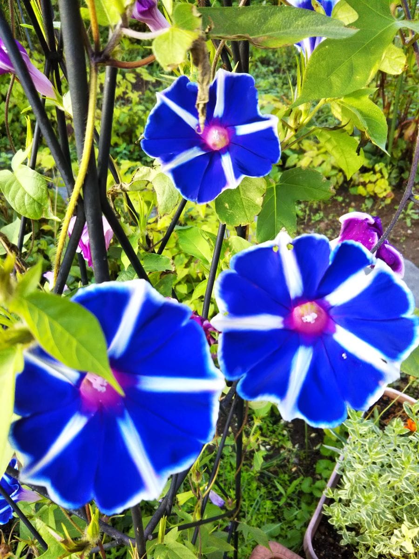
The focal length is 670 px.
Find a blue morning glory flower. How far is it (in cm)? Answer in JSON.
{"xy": [111, 422], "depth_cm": 26.6}
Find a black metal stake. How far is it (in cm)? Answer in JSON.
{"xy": [213, 269], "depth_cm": 39.8}
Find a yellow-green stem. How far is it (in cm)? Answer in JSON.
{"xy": [80, 170], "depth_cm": 25.6}
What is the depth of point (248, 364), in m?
0.295
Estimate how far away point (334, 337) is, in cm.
30.6
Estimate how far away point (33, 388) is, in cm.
26.1
